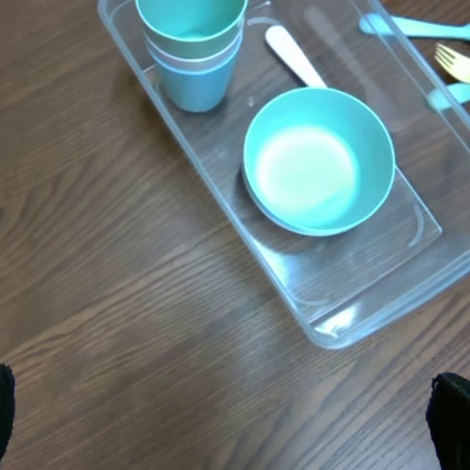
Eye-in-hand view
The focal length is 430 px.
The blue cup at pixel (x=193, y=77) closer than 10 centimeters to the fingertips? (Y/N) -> N.
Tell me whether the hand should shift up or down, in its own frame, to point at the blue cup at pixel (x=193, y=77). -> Up.
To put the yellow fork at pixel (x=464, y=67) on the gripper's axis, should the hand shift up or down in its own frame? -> Up.
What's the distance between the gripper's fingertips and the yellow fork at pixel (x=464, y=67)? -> 43.1 centimeters.
